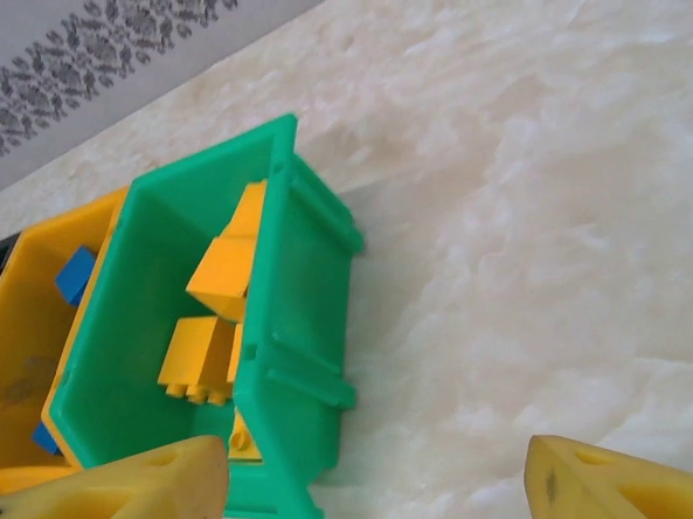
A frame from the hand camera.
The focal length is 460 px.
Before grasping the green bin near (298, 351), does the gripper need to go left? (Y/N) Y
How deep is the green bin near (298, 351) relative to the fingertips, in the gripper's pointing direction? 3.5 inches
